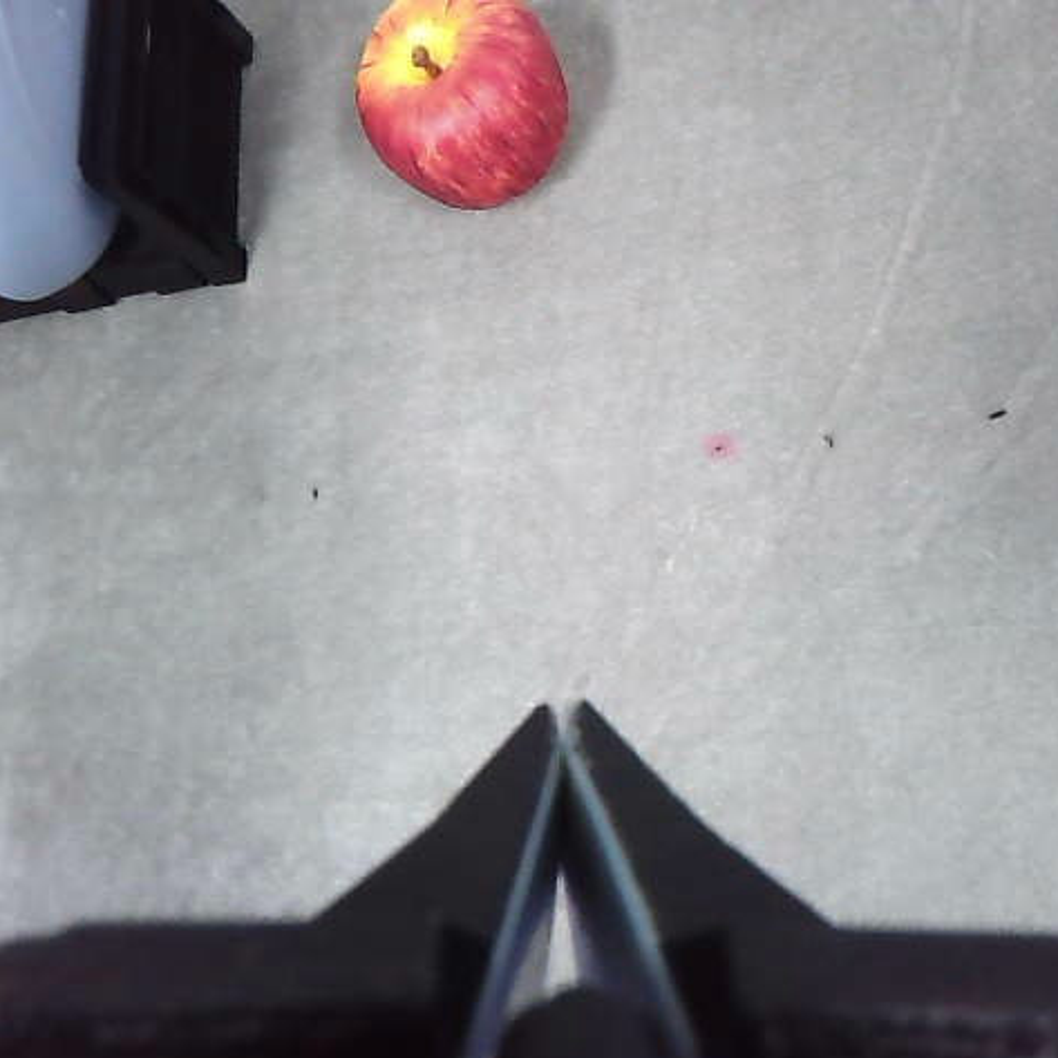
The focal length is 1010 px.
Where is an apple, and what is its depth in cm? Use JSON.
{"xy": [464, 101], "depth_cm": 34.8}
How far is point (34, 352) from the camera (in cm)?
45.9
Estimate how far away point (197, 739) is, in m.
0.395
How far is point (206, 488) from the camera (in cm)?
41.7
